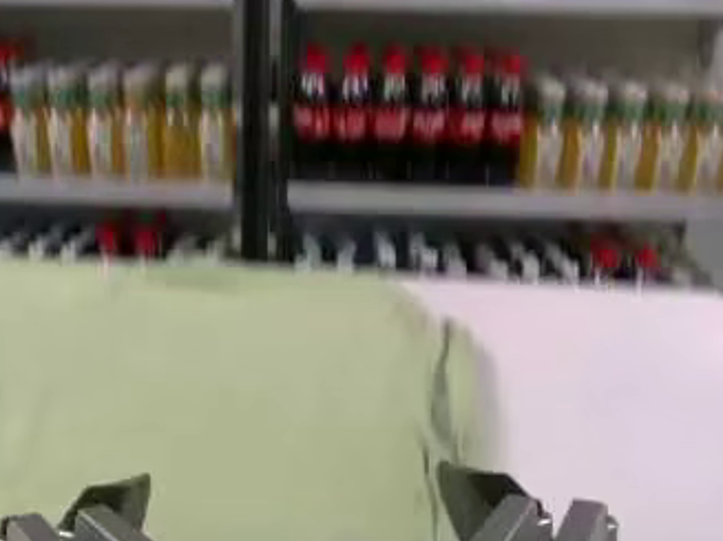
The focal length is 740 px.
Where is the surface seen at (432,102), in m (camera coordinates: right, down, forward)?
(0.118, -0.290, 1.328)

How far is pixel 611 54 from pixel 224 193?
0.734m

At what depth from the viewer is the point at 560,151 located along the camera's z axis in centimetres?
136.9

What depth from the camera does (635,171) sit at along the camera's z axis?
4.565 ft

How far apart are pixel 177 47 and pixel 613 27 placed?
778 mm

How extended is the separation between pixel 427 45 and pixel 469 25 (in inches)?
3.15

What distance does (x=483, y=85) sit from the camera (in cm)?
132.2

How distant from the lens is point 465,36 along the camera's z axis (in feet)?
4.521

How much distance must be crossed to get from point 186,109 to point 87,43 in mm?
229

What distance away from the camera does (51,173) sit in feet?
4.303

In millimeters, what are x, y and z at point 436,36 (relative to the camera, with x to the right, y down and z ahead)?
(129, -418, 1375)

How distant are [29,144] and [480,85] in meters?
0.815

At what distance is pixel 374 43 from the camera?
136.8cm

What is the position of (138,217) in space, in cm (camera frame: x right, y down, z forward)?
(-42.9, -10.1, 137.5)

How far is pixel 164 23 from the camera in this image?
133.9cm

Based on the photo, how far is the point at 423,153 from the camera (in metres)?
1.364

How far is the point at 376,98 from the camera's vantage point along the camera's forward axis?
132.0cm

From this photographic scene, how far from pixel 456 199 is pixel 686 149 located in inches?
15.67
